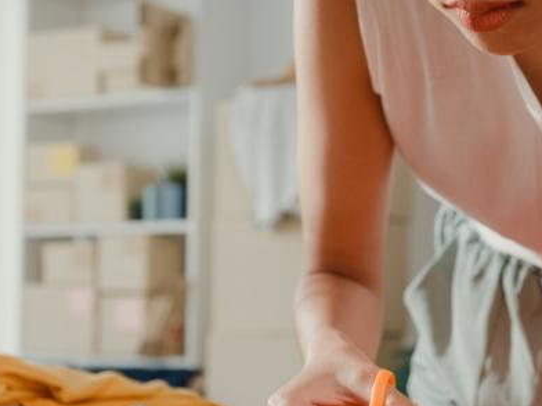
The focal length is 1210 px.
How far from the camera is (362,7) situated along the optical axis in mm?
1022

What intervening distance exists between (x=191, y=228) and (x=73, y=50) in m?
0.77

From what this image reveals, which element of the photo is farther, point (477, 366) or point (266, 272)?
point (266, 272)

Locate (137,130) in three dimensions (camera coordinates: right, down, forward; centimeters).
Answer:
(-48, -26, 451)

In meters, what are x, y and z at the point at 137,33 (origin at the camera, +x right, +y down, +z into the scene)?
(-0.44, -0.56, 4.12)

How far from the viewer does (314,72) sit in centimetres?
108

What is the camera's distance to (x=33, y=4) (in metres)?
4.49

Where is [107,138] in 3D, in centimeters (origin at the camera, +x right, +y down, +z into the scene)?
(-60, -23, 460)

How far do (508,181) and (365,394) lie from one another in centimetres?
36

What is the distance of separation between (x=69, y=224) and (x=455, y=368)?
3010mm

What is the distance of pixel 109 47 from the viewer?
4.18 metres

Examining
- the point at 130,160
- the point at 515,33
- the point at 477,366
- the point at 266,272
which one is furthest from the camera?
the point at 130,160

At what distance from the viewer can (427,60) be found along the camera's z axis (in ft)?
3.34

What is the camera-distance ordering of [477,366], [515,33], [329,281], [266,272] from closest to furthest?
[515,33] < [329,281] < [477,366] < [266,272]

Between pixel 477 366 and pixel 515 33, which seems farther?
pixel 477 366

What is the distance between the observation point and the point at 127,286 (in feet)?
13.1

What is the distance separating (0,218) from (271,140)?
1.36 meters

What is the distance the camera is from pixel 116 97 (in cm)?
415

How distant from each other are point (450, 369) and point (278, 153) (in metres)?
2.33

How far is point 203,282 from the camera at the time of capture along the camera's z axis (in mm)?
4031

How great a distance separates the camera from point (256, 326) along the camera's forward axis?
3.70 meters

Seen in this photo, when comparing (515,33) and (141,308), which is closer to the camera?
(515,33)

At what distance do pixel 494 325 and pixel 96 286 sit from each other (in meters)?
2.90
